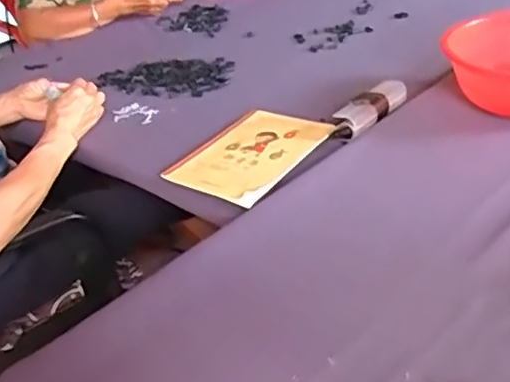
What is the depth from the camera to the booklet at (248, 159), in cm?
82.3
